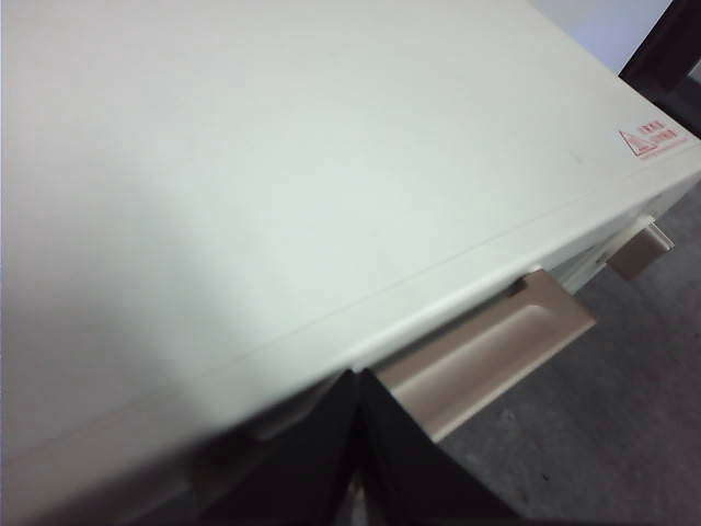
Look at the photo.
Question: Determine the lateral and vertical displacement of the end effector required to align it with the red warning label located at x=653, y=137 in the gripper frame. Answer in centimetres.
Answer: right by 13.6 cm, then up by 4.5 cm

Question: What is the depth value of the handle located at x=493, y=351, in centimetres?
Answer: approx. 14.8 cm

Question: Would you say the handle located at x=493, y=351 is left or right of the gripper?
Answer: right

